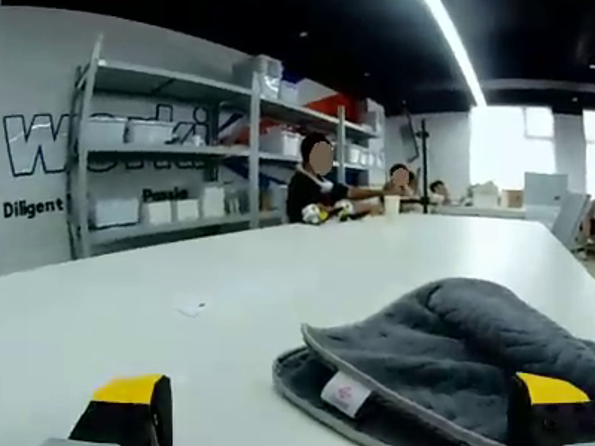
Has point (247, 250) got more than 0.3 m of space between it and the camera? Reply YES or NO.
YES
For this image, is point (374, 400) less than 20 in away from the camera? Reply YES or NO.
YES
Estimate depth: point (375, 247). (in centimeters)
Somewhere near 86.6 cm.
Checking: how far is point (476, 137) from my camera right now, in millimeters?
5223 mm from the camera.
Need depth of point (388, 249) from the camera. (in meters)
Somewhere near 0.839 m.
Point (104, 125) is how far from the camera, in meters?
Around 1.892 m.
